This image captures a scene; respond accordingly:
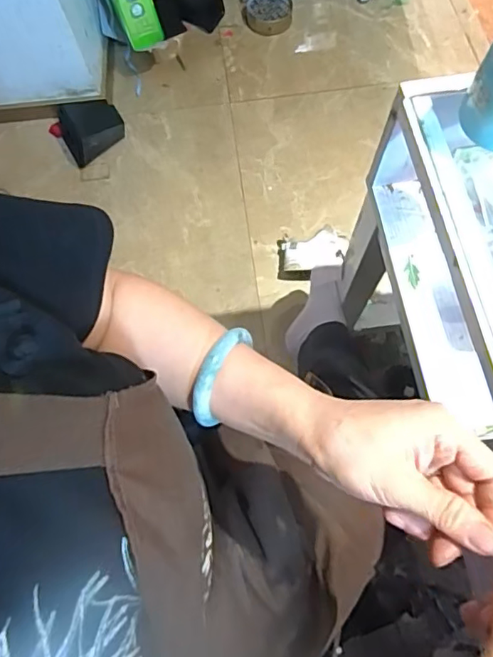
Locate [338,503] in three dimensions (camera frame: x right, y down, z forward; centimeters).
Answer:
(8.6, 14.7, 53.9)

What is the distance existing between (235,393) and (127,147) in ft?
3.634

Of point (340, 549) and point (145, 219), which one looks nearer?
point (340, 549)

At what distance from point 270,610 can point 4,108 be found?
125.6 centimetres

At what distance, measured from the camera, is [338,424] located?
1.068 feet

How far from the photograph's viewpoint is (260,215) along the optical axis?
1.224 m

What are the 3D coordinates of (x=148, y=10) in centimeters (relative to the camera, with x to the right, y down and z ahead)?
(-24.6, -79.3, 110.4)

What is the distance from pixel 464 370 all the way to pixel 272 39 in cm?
120.2

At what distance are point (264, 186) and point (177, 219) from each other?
23.3 cm

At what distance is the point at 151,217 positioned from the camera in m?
1.222

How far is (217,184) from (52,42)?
0.511m

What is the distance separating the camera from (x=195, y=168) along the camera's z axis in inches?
49.93

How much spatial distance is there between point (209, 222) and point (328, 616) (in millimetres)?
862

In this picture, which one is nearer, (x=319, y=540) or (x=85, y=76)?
(x=319, y=540)

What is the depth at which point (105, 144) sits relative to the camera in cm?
126.8

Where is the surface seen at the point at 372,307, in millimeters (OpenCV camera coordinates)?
(261, -66, 1089)

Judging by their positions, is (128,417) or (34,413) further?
(128,417)

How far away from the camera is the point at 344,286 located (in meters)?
0.900

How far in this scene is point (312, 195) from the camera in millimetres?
1232

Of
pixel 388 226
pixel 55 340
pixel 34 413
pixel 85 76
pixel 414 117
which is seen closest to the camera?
pixel 34 413

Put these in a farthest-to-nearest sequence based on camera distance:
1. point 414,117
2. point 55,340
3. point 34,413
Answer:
1. point 414,117
2. point 55,340
3. point 34,413

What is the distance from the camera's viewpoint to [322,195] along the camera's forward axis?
4.050 feet

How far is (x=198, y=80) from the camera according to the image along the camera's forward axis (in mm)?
1317
